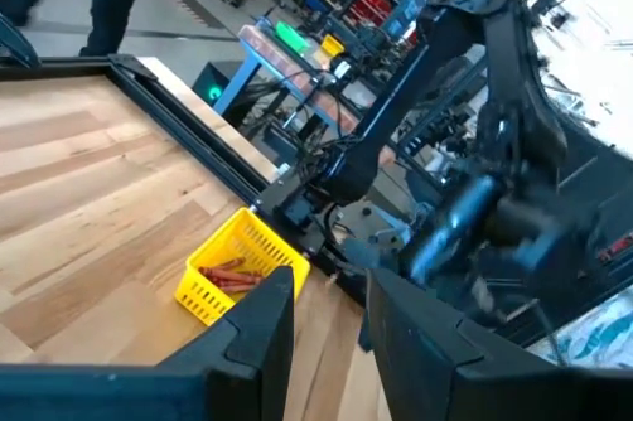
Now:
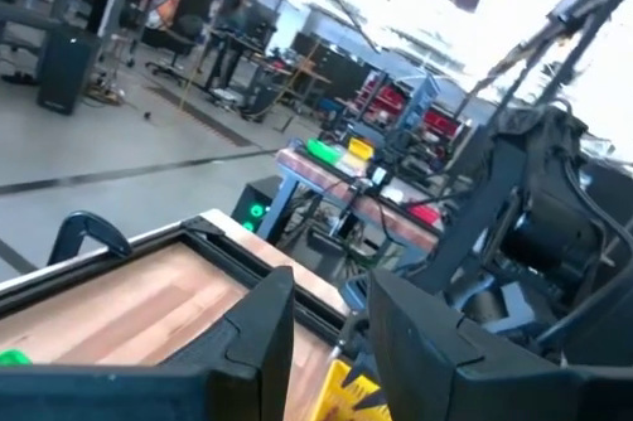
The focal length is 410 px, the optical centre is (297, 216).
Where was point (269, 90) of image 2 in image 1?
out of view
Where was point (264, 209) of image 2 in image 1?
[221, 92]
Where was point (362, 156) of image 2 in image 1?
[332, 54]
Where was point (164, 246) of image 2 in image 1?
[84, 74]
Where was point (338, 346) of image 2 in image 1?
[255, 204]
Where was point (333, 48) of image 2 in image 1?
out of view
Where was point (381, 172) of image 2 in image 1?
[345, 66]
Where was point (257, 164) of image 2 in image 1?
[226, 49]
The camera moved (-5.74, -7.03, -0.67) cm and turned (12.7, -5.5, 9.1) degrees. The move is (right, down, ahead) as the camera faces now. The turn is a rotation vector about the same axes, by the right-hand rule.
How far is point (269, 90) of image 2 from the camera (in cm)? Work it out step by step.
Match in image 1: out of view, so can't triangulate
Depth ≈ 558.1 cm
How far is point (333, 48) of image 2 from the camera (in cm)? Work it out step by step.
Match in image 1: out of view, so can't triangulate
Depth ≈ 513.2 cm
